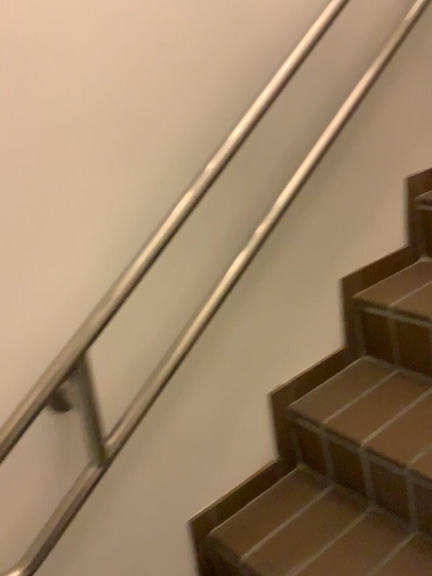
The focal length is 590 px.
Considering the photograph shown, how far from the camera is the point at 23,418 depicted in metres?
0.87

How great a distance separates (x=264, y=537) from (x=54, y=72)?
39.7 inches

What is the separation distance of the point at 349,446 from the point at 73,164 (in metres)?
0.80

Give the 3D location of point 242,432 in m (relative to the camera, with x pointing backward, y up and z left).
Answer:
(-1.36, -0.33, -0.06)

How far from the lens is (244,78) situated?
114 cm

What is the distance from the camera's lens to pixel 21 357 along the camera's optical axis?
37.7 inches

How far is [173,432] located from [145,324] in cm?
25

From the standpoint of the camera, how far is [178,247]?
1137 millimetres

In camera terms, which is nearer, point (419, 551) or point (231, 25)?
point (231, 25)

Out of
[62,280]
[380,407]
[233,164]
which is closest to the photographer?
[62,280]

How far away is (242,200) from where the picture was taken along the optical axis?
1.20 meters

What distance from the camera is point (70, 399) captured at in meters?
1.01

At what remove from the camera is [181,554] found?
1.31 m

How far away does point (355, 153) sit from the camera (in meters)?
1.44

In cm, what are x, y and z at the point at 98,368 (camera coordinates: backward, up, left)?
(-106, -14, 21)

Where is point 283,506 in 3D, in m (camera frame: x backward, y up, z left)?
(-1.36, -0.50, -0.15)

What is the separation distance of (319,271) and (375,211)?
25cm

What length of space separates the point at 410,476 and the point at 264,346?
41cm

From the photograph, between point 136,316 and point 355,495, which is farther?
point 355,495

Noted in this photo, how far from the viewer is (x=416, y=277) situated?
155cm

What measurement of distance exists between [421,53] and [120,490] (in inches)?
51.0

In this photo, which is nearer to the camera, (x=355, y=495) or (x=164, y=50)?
(x=164, y=50)

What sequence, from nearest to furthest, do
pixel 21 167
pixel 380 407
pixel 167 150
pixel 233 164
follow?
pixel 21 167 → pixel 167 150 → pixel 233 164 → pixel 380 407
